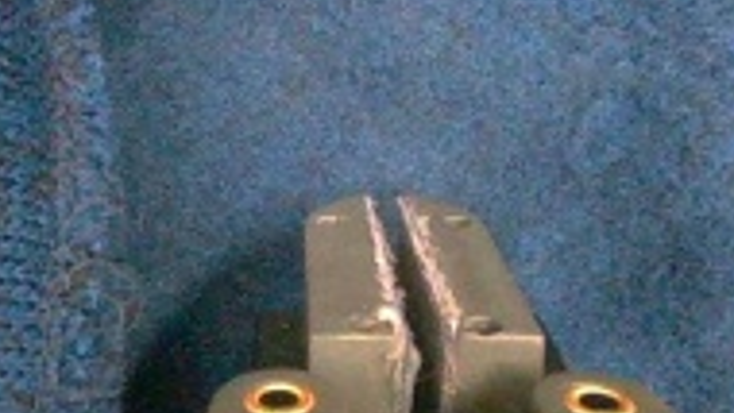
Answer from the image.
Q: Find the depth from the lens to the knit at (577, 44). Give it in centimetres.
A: About 12.6 cm.
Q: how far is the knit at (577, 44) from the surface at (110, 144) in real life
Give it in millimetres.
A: approx 69 mm
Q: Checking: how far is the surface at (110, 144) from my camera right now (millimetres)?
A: Depth: 111 mm.
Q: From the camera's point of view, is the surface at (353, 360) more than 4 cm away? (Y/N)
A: Y
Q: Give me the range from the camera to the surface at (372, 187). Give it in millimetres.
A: Around 126 mm.
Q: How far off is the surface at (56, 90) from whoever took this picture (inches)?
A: Around 4.3 in.
